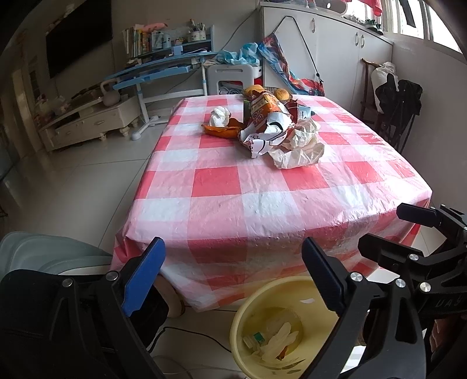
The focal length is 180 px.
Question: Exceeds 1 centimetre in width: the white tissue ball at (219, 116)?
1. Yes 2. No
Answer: 1

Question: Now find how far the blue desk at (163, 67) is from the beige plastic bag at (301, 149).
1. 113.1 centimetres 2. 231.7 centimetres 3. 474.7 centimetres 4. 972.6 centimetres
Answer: 1

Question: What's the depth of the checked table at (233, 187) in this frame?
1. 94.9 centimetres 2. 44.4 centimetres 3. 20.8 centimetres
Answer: 3

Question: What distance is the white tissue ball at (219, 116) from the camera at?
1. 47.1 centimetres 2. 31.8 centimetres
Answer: 2

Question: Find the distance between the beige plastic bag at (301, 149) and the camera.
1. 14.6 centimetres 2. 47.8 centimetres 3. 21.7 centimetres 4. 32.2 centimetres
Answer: 3

